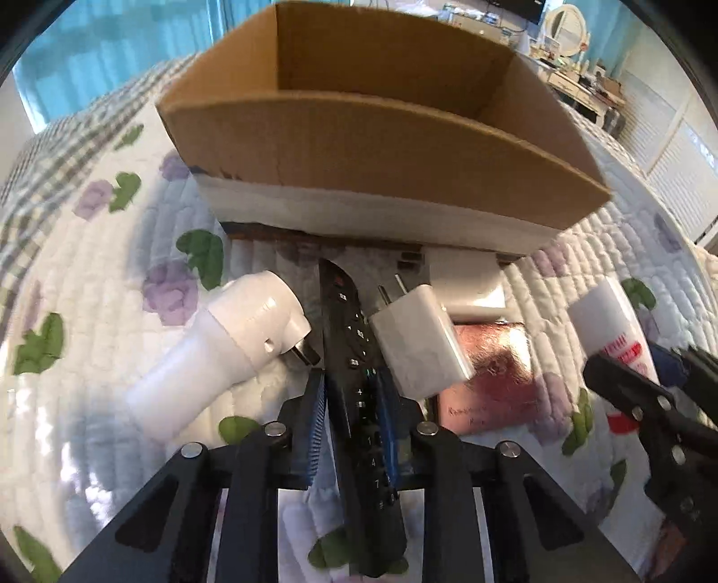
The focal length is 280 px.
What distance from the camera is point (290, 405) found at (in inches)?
3.75

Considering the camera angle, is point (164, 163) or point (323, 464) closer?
point (323, 464)

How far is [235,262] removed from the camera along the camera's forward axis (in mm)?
162

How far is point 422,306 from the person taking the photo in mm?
132

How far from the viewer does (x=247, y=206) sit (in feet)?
0.409

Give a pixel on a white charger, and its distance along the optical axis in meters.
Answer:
(419, 342), 0.131 meters

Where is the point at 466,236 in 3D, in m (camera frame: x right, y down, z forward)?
(0.066, -0.040, 0.142)

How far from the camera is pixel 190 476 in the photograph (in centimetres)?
5.4

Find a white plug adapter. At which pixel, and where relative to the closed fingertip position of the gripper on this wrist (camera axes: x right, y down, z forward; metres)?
[224, 354], offset (-0.053, -0.015, -0.022)

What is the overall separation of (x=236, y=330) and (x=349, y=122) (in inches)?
3.61

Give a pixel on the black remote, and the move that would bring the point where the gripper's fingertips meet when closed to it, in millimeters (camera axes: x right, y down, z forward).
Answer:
(359, 394), offset (5, 1, -21)

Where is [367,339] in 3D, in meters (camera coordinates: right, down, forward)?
(0.009, 0.015, 0.129)

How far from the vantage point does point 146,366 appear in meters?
0.119

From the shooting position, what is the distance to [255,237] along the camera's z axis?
16.4 cm

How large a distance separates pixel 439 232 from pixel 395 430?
0.106 metres

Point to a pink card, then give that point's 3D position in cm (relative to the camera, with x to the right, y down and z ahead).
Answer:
[498, 380], at (9.0, 4.5, 14.5)

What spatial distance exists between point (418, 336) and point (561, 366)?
0.388ft

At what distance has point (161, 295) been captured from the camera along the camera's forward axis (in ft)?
0.458

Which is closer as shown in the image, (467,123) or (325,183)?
(467,123)

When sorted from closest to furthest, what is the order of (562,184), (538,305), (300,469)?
(300,469) < (562,184) < (538,305)

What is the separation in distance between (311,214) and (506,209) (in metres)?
0.097

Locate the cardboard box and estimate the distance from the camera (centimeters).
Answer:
(381,134), 8.1 centimeters
